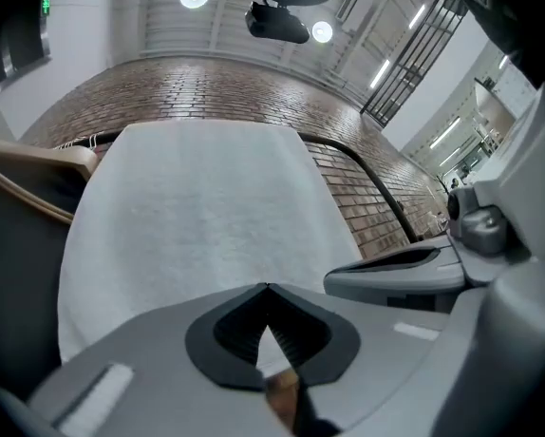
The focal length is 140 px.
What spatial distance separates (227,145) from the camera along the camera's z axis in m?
0.23

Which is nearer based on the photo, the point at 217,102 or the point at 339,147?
the point at 339,147

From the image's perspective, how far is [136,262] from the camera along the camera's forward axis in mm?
113

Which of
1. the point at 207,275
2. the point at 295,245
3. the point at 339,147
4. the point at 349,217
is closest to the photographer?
the point at 207,275

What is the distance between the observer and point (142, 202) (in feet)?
0.47

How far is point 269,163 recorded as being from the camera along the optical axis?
247 mm

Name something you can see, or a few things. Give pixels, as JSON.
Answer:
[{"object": "wooden hanger", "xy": [20, 164]}]

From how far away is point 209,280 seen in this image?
0.451 ft

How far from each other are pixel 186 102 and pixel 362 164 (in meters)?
1.01

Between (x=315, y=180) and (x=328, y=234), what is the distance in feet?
0.36

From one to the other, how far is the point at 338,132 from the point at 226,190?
1.46 metres

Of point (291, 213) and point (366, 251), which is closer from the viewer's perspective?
point (291, 213)

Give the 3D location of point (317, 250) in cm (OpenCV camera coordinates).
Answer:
(6.5, 4.6, 19.9)

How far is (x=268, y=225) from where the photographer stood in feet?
0.63

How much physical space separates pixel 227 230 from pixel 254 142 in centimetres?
19.0

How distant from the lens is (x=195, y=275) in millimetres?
134

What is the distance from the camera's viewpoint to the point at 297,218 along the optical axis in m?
0.21

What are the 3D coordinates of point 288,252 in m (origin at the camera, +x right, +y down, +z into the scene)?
(0.020, 0.044, 0.184)
